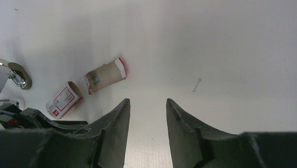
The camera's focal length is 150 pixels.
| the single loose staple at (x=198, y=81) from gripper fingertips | 9.9 cm |
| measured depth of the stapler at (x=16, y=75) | 31.4 cm |
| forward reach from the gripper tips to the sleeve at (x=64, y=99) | 6.9 cm |
